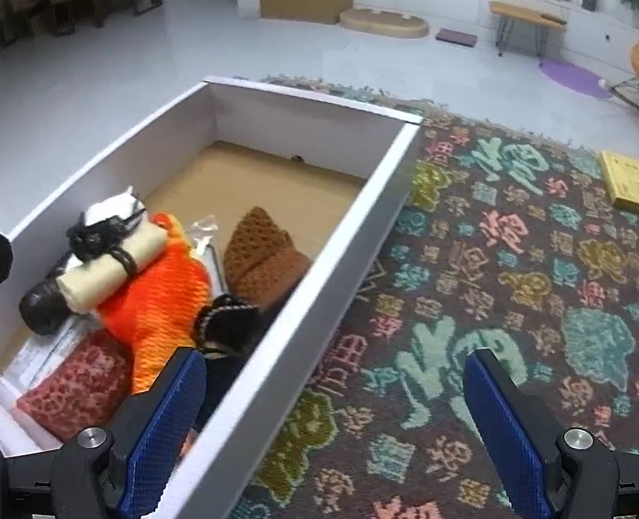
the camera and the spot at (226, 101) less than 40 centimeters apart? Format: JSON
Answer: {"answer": false}
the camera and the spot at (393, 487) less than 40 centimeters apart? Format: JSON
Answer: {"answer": true}
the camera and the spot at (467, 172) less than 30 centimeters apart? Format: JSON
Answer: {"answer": false}
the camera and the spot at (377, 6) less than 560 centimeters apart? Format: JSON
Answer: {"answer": true}
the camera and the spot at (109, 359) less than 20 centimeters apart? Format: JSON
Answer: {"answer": false}
